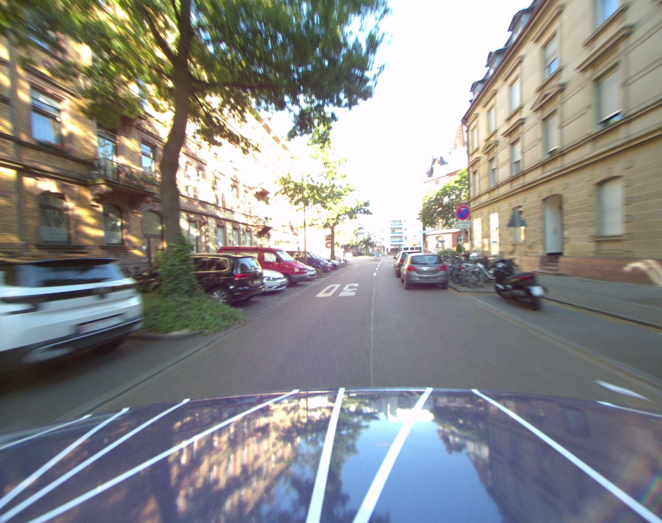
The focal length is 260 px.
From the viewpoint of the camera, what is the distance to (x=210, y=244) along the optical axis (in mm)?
18826

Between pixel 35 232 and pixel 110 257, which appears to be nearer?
pixel 35 232

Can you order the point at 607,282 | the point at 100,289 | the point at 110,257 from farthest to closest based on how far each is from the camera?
the point at 110,257
the point at 607,282
the point at 100,289

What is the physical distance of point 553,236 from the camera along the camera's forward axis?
40.3ft

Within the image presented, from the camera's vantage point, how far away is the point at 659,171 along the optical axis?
7.07 metres

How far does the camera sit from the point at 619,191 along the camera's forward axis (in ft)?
28.0

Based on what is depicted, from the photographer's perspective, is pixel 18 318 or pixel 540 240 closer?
pixel 18 318

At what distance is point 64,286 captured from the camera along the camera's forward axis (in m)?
3.44

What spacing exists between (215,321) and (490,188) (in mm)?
19184

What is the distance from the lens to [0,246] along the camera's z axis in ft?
27.8

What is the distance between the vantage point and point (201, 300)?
6.84 meters

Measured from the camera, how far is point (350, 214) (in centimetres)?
2705

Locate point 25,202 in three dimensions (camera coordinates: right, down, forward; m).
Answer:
(-10.29, -2.01, 9.22)

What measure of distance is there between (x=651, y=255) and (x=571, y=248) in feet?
10.5

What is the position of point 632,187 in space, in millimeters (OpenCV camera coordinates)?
(9780, -2399, 7910)

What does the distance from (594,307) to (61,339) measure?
10.1m

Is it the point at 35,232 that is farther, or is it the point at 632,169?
the point at 35,232

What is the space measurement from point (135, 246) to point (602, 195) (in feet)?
66.5

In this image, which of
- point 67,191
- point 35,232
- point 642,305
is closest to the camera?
point 642,305

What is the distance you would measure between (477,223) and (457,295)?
14095 mm

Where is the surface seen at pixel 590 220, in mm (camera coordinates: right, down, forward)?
(10059, -1583, 9523)

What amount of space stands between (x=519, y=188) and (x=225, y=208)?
20309mm

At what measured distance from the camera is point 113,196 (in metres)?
12.1
